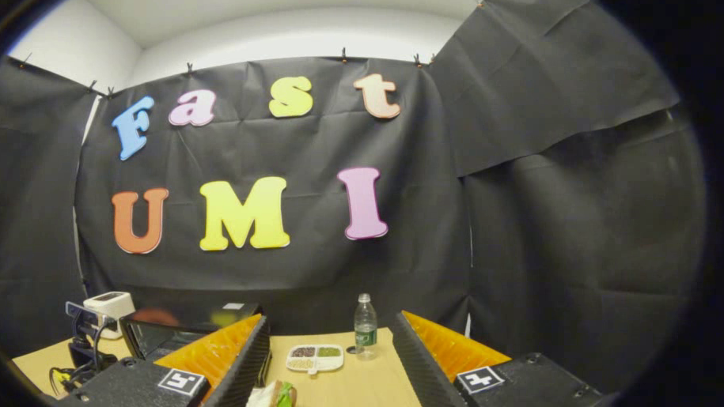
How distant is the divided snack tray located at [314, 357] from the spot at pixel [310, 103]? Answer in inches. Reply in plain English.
Roughly 47 inches in a straight line.
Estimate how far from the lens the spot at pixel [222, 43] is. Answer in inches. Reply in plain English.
46 inches, roughly.
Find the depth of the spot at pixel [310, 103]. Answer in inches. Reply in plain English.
Somewhere near 44 inches.
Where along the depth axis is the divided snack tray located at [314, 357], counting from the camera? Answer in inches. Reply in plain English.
Roughly 26 inches from the viewpoint.
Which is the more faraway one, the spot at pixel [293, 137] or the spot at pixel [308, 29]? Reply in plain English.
The spot at pixel [308, 29].
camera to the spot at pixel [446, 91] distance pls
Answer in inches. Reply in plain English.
It's roughly 45 inches from the lens.
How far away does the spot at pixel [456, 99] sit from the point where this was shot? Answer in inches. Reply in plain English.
The spot at pixel [456, 99] sits about 42 inches away.
